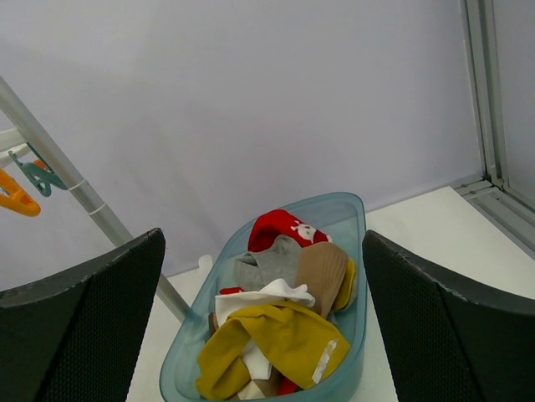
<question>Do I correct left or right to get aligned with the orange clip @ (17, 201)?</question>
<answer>left</answer>
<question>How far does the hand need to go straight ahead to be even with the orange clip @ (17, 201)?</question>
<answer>approximately 4.6 in</answer>
